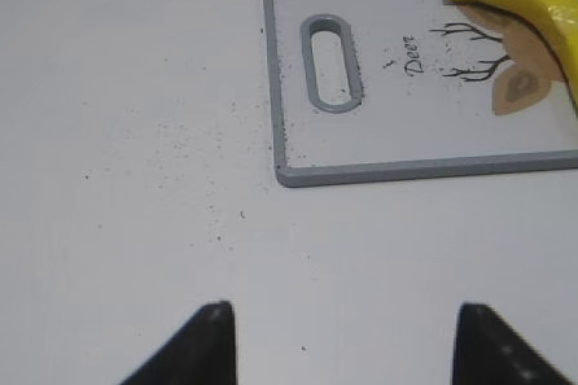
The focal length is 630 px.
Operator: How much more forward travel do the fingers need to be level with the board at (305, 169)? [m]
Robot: 0.298 m or so.
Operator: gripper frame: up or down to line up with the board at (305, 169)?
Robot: Go down.
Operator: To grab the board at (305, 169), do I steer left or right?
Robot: Left!
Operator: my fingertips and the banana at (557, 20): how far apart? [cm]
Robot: Around 40.6 cm to the banana at (557, 20).
